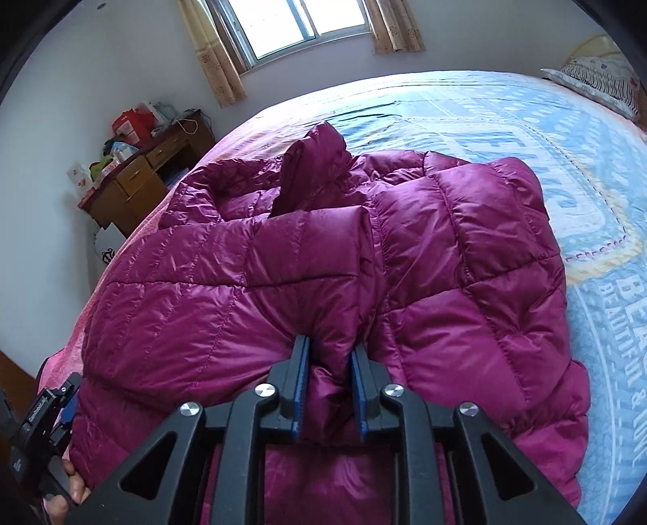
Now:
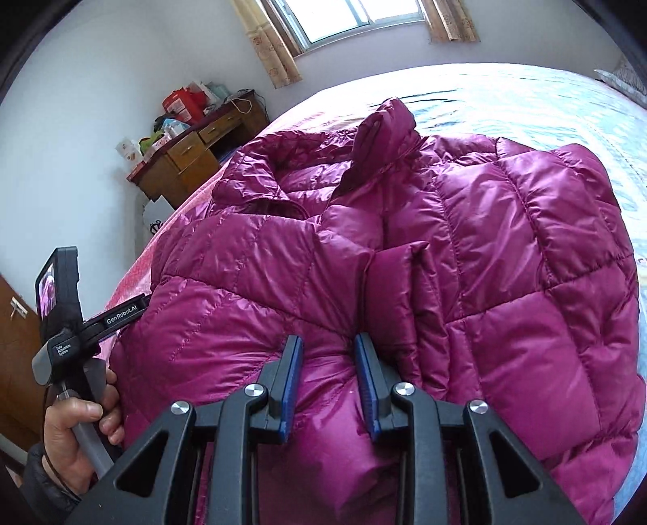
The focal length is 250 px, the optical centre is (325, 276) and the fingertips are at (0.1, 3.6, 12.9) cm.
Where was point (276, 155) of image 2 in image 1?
[217, 184]
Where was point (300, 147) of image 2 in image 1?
[240, 175]
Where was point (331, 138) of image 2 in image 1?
[268, 164]
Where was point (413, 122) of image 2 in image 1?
[343, 143]
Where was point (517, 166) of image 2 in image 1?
[450, 176]
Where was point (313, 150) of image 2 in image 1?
[251, 177]
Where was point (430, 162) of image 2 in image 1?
[359, 181]
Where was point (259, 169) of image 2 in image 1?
[201, 198]
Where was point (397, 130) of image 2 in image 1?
[323, 154]
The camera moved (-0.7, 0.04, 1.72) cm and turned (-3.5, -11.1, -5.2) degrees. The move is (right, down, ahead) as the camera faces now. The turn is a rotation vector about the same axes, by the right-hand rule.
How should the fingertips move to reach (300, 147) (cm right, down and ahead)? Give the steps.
In image 1: (240, 175)
Lens distortion: too large to triangulate
Estimated depth ≈ 27.0 cm
Right of the camera ≈ -3.0 cm
Down from the camera ≈ -15.5 cm
From the fingertips = (right, down, depth) - fingertips = (-3.0, -15.5, 27.0) - (0.1, 3.6, 12.9) = (-3.1, -19.1, 14.1) cm
Between the fingers? no
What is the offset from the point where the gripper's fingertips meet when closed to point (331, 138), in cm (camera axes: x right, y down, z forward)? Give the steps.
In image 1: (268, 164)
Lens distortion: too large to triangulate
Estimated depth ≈ 27.4 cm
Right of the camera ≈ 0.7 cm
Down from the camera ≈ -17.1 cm
From the fingertips = (right, down, depth) - fingertips = (0.7, -17.1, 27.4) - (0.1, 3.6, 12.9) = (0.6, -20.7, 14.5) cm
Between the fingers? no
